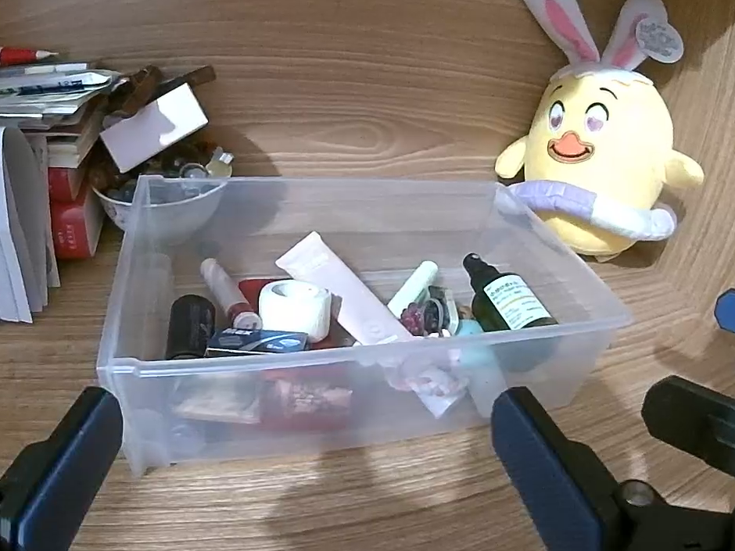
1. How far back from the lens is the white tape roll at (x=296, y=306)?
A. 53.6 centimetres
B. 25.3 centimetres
B. 25.3 centimetres
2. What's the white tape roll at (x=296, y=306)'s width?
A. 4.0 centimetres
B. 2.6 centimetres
A. 4.0 centimetres
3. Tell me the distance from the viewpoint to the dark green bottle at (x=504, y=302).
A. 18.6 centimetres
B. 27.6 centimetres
B. 27.6 centimetres
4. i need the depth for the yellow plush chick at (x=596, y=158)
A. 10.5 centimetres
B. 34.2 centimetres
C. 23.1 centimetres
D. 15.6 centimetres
B. 34.2 centimetres
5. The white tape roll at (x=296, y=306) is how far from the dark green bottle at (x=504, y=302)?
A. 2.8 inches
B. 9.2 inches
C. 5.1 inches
C. 5.1 inches
